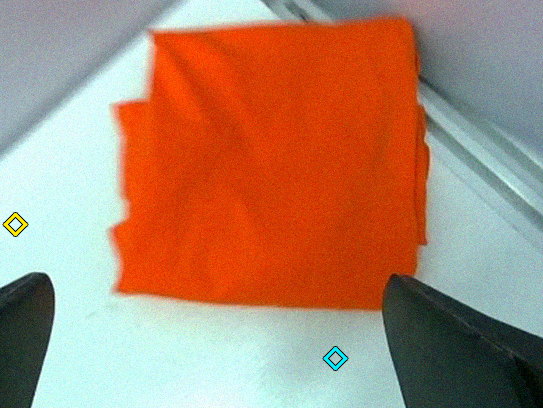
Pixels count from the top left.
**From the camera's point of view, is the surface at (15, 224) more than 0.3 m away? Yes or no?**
yes

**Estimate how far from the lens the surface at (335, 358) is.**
0.394 m

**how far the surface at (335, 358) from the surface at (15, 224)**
0.288 m

